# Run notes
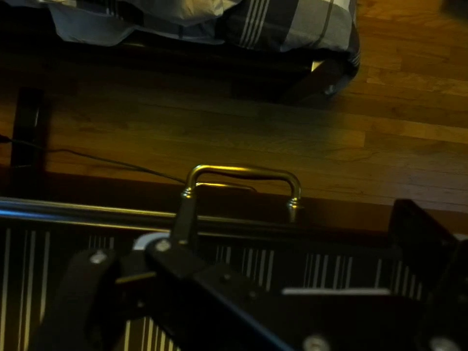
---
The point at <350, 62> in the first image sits 1.0 m from the camera.
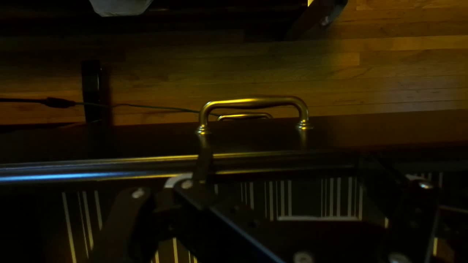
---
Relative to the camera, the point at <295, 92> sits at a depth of 1.3 m.
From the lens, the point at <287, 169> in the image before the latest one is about 1.4 m away.
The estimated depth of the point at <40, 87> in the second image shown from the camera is 1.3 m.
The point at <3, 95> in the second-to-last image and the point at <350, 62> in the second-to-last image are 1.2 m apart.
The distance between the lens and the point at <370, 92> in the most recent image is 1.3 m.
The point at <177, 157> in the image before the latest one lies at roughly 1.4 m from the camera.
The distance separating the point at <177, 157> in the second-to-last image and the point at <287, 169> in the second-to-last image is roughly 0.4 m.
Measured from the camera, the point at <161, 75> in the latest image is 1.3 m away.
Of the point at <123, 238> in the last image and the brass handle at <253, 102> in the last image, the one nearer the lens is the point at <123, 238> in the last image.
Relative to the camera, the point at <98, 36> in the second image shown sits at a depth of 1.3 m.
